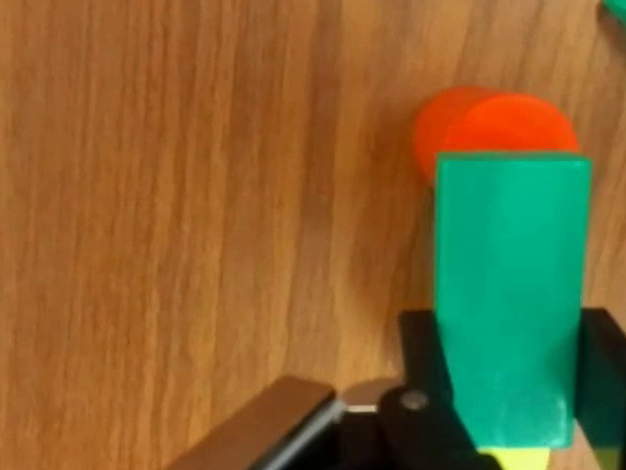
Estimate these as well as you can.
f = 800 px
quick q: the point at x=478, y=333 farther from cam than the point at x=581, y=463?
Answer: No
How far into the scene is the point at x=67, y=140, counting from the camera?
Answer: 248 mm
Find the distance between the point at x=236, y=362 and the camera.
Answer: 259 mm
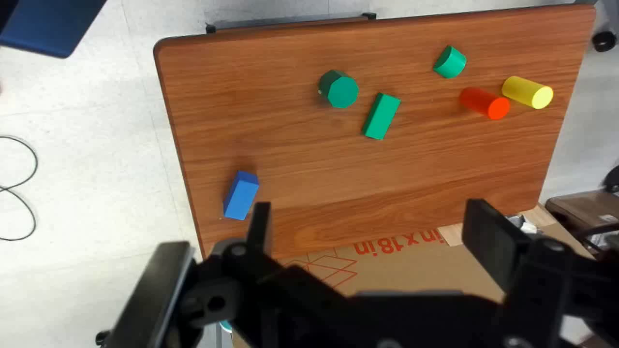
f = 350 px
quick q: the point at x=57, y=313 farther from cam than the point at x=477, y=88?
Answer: Yes
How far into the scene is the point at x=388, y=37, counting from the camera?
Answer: 451 mm
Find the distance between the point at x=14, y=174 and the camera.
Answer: 746 mm
